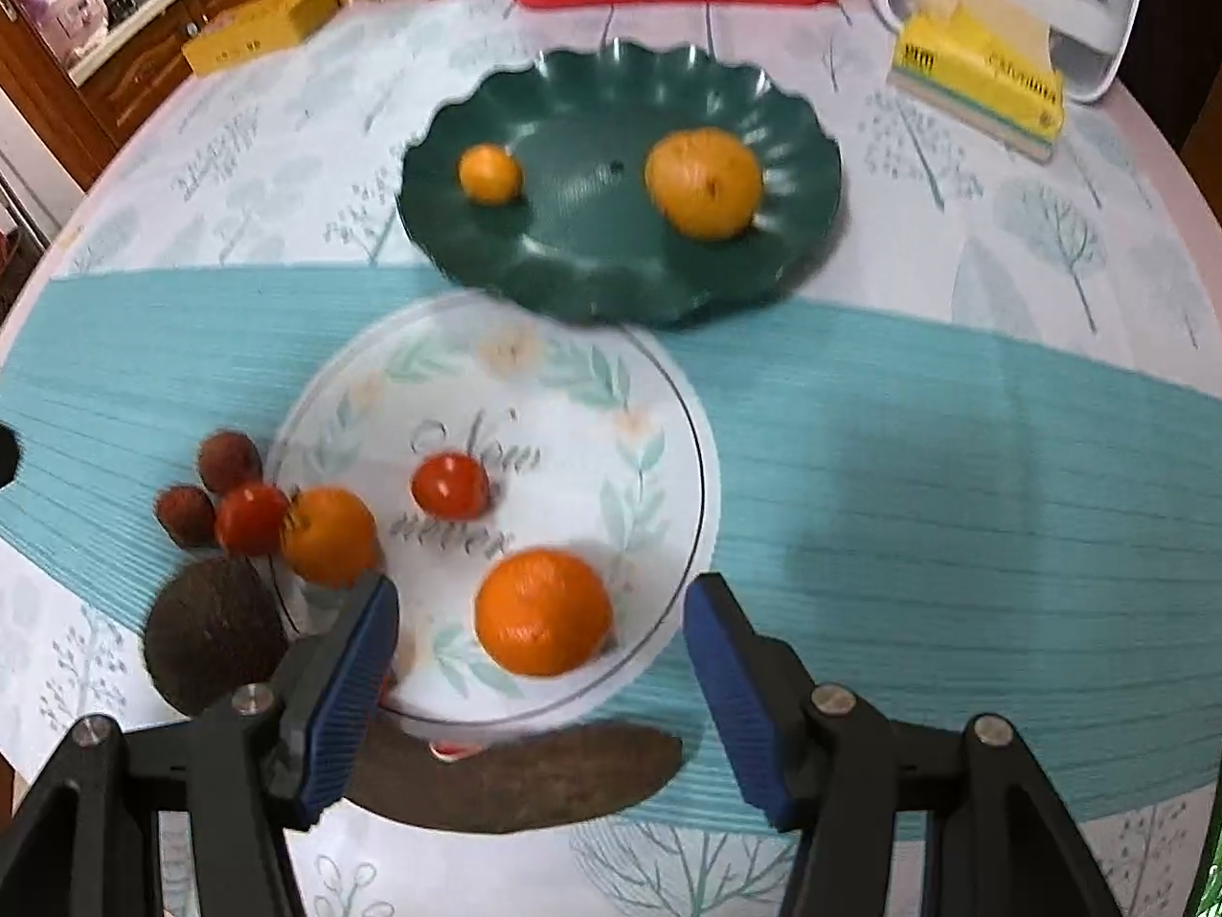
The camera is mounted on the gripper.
[request] The small red tomato @ (449,484): how wide?
[reply] 3.0 centimetres.
[request] Not the length, the width: how wide is the big round orange @ (542,613)?
[reply] 4.5 centimetres.
[request] Figure out whether the brown round coconut-like fruit @ (214,647) or the smaller orange @ (328,535) is nearer the camera.
[reply] The brown round coconut-like fruit.
[request] checking depth order, the long brown pod-like fruit @ (527,773) or the dark green scalloped dish @ (605,269) nearer the camera?
[reply] The long brown pod-like fruit.
[request] If you stretched a string from the smaller orange @ (328,535) straight to the small red tomato @ (449,484), how long would it be?
[reply] 4.9 centimetres.
[request] I need to know which of the big round orange @ (542,613) and the white floral plate @ (663,384) is farther from the camera.
[reply] The white floral plate.
